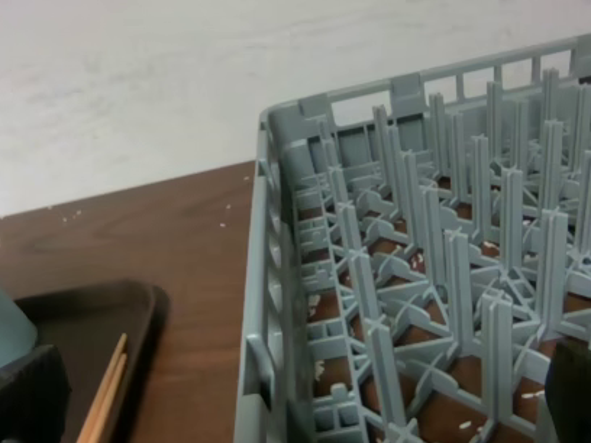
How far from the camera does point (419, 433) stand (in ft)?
0.804

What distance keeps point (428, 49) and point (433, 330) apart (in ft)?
1.264

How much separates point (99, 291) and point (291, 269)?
201mm

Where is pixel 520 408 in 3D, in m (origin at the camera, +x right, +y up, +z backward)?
(0.118, -0.098, -0.243)

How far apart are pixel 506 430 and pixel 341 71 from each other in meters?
0.442

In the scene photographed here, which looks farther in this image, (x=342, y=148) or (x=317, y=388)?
(x=342, y=148)

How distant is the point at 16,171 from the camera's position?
626 millimetres

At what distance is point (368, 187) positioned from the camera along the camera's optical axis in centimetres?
47.7

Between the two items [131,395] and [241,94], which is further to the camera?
[241,94]

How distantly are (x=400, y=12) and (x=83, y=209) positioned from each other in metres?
0.463

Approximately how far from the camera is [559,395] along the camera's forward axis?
0.286ft

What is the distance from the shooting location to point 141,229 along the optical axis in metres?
0.530

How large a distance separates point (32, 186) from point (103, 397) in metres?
0.424

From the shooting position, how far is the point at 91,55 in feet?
1.814

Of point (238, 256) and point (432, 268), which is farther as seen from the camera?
point (238, 256)

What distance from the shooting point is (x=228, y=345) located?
0.344 metres

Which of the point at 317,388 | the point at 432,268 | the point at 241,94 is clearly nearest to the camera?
the point at 317,388

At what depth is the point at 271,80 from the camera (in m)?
0.571

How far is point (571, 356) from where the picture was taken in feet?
0.270

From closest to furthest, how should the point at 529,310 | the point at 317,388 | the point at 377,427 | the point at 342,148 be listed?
1. the point at 317,388
2. the point at 377,427
3. the point at 529,310
4. the point at 342,148

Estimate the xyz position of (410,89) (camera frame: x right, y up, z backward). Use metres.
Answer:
(0.116, 0.134, -0.467)

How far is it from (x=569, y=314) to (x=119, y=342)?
310mm

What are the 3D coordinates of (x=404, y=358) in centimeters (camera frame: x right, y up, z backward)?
(6.5, -8.1, -28.0)
